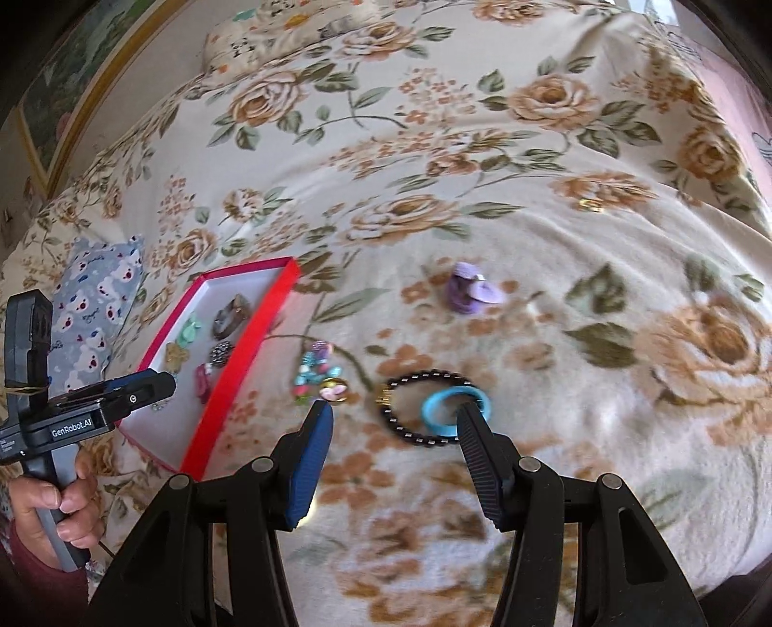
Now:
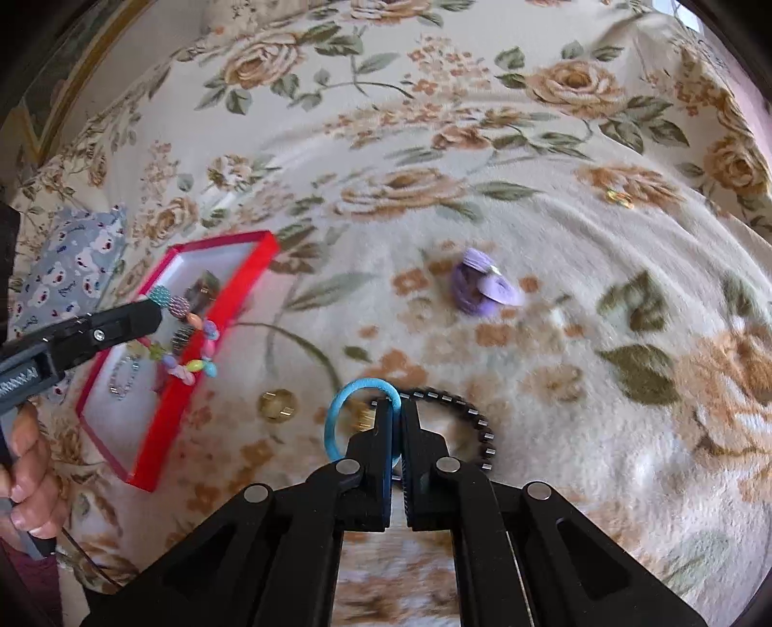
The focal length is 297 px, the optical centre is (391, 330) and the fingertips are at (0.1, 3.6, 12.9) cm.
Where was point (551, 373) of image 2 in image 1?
[527, 350]
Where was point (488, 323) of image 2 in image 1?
[477, 319]
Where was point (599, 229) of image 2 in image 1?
[570, 235]
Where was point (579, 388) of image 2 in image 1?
[549, 359]
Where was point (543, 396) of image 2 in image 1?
[521, 367]
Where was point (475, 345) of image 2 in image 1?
[468, 335]
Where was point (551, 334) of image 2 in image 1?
[527, 322]
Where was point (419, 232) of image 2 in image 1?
[419, 252]
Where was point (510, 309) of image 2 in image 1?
[493, 306]
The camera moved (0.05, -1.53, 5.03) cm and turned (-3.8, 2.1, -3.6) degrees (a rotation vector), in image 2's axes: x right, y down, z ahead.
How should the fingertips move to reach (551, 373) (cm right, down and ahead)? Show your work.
Match in image 1: (527, 350)
Lens distortion: too large to triangulate
Estimated depth ≈ 13.4 cm
Right of the camera ≈ 8.1 cm
Down from the camera ≈ 2.2 cm
From the fingertips = (right, down, depth) - fingertips = (8.1, 2.2, 13.4) - (0.1, 3.6, 12.9) = (8.0, -1.4, 0.5) cm
Would the fingertips close on that exact spot? no
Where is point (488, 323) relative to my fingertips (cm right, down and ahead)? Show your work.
Match in image 1: (477, 319)
Lens distortion: small
With the camera's turn undone = (477, 319) rotated by (3.8, -2.1, 3.6) degrees = (467, 304)
Disparity in x = 467 - 488 = -21 px
Pixels from centre = 467 - 391 = 76 px
Depth = (focal length · move right - pixels from centre · move ahead) / disparity = (297 · 0.05 - 76 · 5.03) / (-21) = (14.85 - 382.28) / (-21) = -367.43 / (-21) = 17.5 cm
Right of the camera ≈ 5.9 cm
Down from the camera ≈ -0.4 cm
From the fingertips = (right, down, depth) - fingertips = (5.9, -0.4, 17.5) - (0.1, 3.6, 12.9) = (5.8, -4.0, 4.6) cm
Would the fingertips close on that exact spot? no
